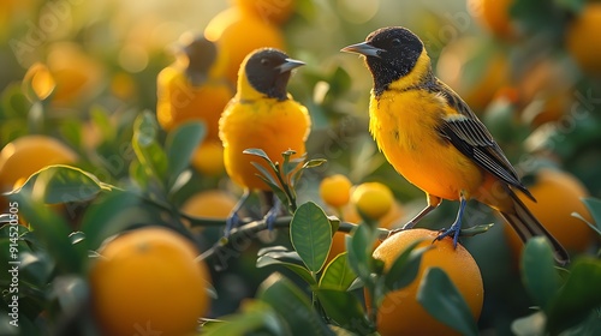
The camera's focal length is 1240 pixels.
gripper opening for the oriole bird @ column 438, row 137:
5.7 cm
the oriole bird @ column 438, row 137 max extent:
17.5 cm
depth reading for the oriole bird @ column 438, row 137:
73.1 cm
